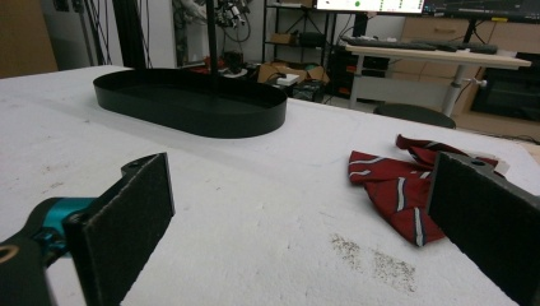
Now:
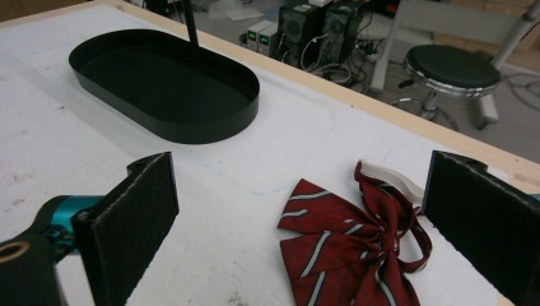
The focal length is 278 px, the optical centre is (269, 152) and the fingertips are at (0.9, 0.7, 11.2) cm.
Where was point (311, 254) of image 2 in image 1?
[397, 194]
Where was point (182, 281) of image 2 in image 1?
[273, 231]
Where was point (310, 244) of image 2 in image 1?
[391, 187]
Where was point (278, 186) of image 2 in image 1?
[332, 160]
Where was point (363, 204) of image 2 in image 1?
[418, 162]
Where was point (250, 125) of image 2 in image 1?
[282, 126]
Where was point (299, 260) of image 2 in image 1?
[390, 199]
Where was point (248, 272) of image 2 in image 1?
[339, 218]
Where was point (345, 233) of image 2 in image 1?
[420, 178]
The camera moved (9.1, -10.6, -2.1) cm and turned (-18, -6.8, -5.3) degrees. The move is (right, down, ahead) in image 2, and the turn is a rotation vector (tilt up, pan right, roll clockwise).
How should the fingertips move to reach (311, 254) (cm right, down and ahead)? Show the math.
In image 1: (397, 194)
Lens distortion: small
Corrected for the turn = (397, 194) rotated by (18, 6.8, 5.3) degrees = (438, 120)
Shift in y = 120 − 254 = -134 px
Pixels from centre = 120 − 152 = -32 px
Depth = (focal length × move down − pixels from centre × move ahead) / shift = (278 × (-10.6) − (-32) × (-2.1)) / (-134) = (-2946.8 − 67.2) / (-134) = -3014 / (-134) = 22.5 cm
Right of the camera = (x − centre x) × depth / focal length = (311 − 269) × 22.5 / 278 = 3.4 cm
Down from the camera = (y − centre y) × depth / focal length = (254 − 152) × 22.5 / 278 = 8.3 cm
From the fingertips = (right, down, depth) − fingertips = (3.4, 8.3, 22.5) − (0.9, 0.7, 11.2) = (2.5, 7.6, 11.3) cm
Would the fingertips close on that exact spot? no
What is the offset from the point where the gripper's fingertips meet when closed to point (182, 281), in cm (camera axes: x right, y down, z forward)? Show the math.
In image 1: (273, 231)
Lens distortion: small
Corrected for the turn = (273, 231) rotated by (18, 6.8, 5.3) degrees = (303, 143)
Shift in y = 143 − 281 = -138 px
Pixels from centre = 143 − 152 = -9 px
Depth = (focal length × move down − pixels from centre × move ahead) / shift = (278 × (-10.6) − (-9) × (-2.1)) / (-138) = (-2946.8 − 18.9) / (-138) = -2965.7 / (-138) = 21.5 cm
Right of the camera = (x − centre x) × depth / focal length = (182 − 269) × 21.5 / 278 = -6.7 cm
Down from the camera = (y − centre y) × depth / focal length = (281 − 152) × 21.5 / 278 = 10.0 cm
From the fingertips = (right, down, depth) − fingertips = (-6.7, 10.0, 21.5) − (0.9, 0.7, 11.2) = (-7.6, 9.3, 10.3) cm
Would the fingertips close on that exact spot? no
